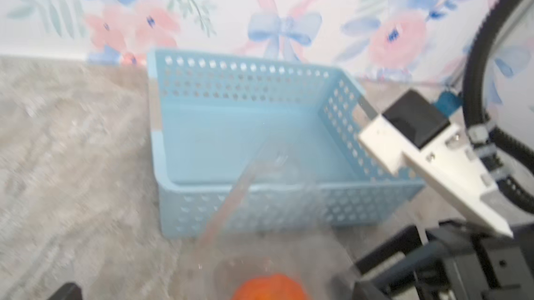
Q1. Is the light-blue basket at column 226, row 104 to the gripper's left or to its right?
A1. right

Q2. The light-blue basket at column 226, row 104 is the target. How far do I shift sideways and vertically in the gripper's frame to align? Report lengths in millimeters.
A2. 11 right, then 115 down

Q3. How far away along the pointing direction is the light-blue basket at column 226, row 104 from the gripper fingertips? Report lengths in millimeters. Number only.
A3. 366

